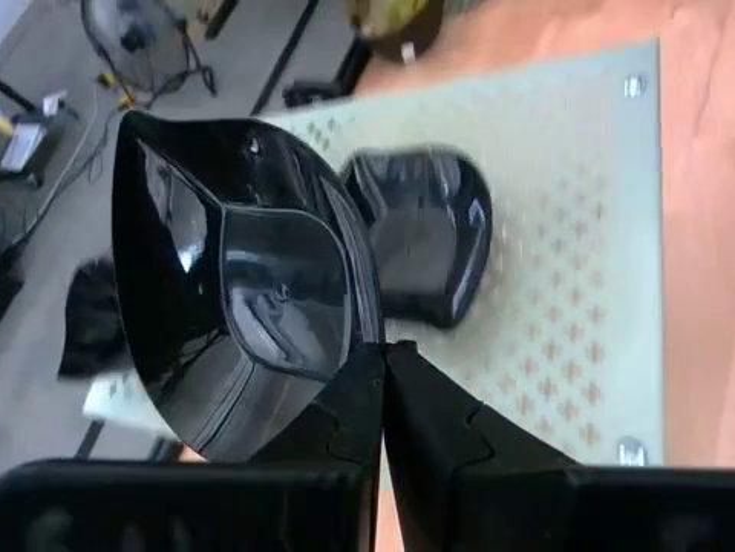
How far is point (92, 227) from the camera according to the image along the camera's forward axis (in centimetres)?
224.7

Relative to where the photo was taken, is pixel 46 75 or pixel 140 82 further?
pixel 46 75

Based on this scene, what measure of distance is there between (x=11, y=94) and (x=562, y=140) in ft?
11.801

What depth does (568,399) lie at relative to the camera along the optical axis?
19.5cm

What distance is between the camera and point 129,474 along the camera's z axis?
3.4 cm

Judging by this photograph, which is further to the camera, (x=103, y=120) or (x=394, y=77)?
(x=103, y=120)

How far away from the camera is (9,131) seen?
2.840 meters

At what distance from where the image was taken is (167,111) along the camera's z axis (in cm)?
243.3

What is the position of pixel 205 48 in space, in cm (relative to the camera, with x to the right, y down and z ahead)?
(-84.9, -119.3, 254.8)

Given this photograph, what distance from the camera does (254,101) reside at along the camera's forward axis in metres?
2.133

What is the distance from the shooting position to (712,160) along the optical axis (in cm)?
37.4

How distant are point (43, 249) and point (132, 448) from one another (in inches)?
54.81

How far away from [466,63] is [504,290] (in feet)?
1.201

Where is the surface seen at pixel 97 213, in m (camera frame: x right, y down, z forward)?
(-1.298, -0.298, 2.291)

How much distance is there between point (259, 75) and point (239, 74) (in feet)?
0.474

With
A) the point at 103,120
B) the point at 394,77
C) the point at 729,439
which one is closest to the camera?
the point at 729,439

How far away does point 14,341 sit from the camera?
210.4cm

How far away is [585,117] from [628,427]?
5.89 inches

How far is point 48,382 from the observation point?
1.866m

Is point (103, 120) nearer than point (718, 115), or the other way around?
point (718, 115)

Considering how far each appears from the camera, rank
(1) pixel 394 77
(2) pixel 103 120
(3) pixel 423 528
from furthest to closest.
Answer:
(2) pixel 103 120
(1) pixel 394 77
(3) pixel 423 528

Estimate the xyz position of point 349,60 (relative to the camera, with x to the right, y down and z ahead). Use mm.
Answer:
(-21, -249, 576)

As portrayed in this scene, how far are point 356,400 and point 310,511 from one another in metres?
0.042
